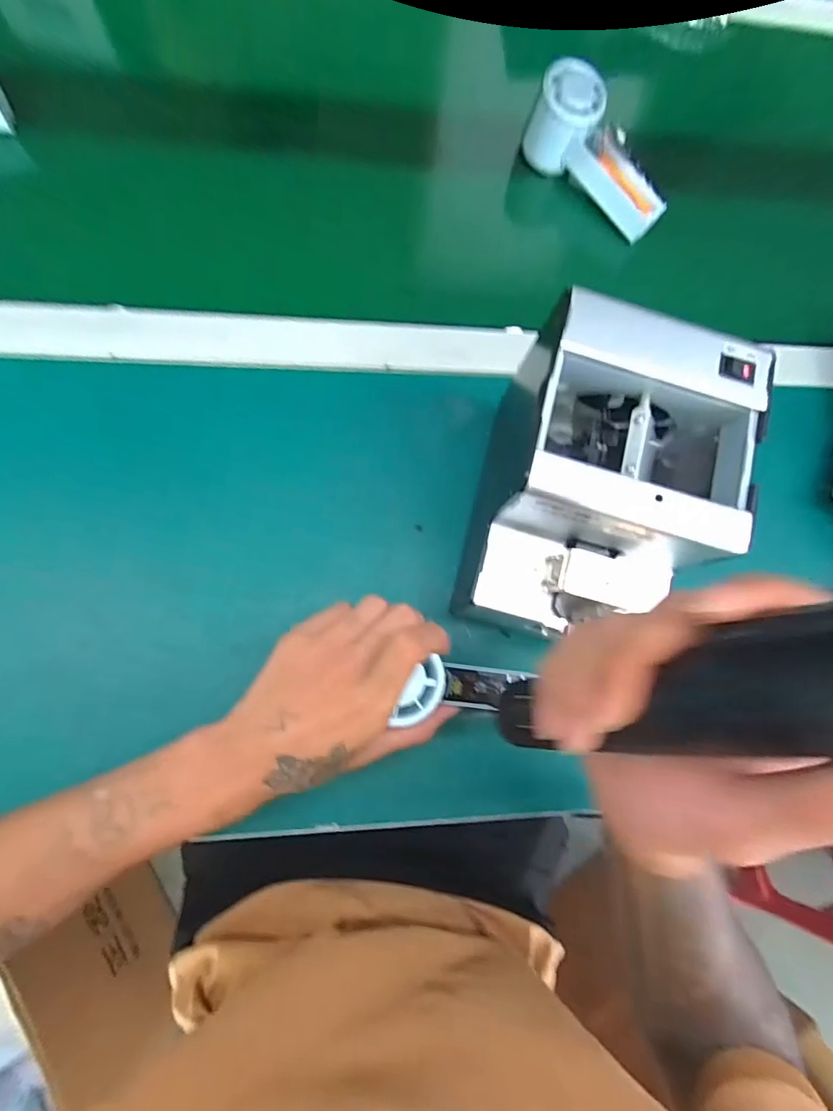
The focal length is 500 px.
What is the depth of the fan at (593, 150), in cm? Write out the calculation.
Edges: (547, 67), (635, 243)
Physical size ≈ 17.5 cm
Size in the image = √((635 - 547)² + (243 - 67)²) = 197 px
Distance from the camera = focal length × physical size / size in the image = 500 × 17.5 / 197 = 44.4 cm
